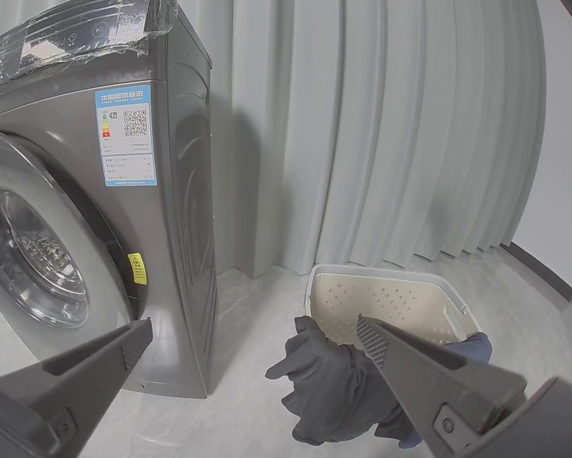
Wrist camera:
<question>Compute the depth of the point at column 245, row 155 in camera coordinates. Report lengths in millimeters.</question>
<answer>approximately 745 mm</answer>
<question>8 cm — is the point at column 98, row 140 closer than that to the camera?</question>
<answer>no</answer>
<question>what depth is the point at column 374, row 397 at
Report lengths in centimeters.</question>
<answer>approximately 33.3 cm</answer>
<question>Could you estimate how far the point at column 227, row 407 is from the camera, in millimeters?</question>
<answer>approximately 489 mm</answer>
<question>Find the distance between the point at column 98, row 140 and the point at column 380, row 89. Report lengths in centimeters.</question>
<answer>approximately 87.8 cm</answer>
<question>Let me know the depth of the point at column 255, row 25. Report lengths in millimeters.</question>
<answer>approximately 532 mm</answer>
